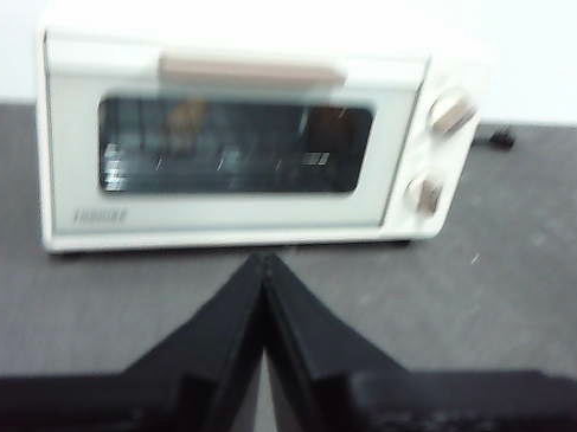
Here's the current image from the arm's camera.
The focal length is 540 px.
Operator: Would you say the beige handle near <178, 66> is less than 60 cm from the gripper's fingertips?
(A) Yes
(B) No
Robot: A
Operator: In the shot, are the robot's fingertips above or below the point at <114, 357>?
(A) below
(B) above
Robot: B
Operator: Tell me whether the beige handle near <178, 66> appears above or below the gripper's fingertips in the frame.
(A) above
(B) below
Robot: A
